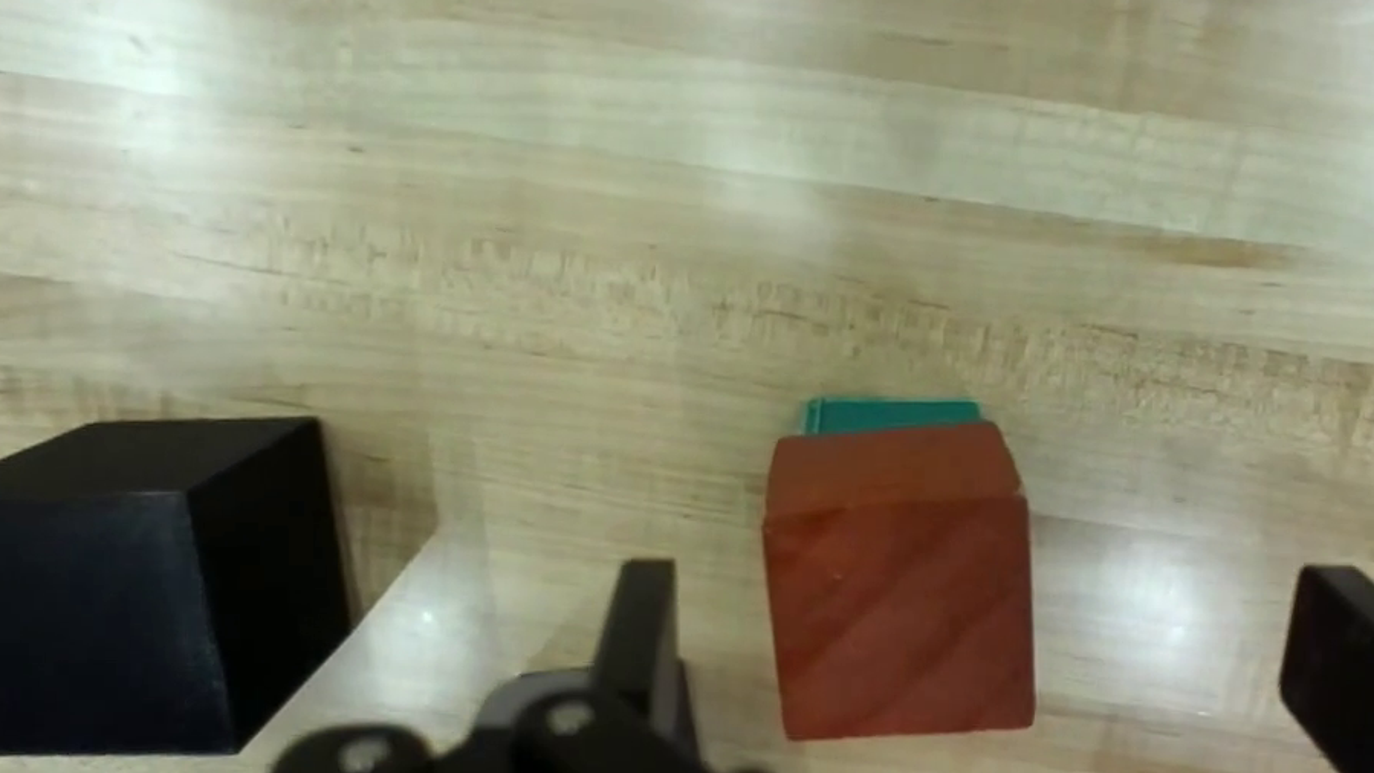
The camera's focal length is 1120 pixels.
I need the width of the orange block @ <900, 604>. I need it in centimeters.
4.8 cm
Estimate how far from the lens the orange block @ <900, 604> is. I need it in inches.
8.0 in
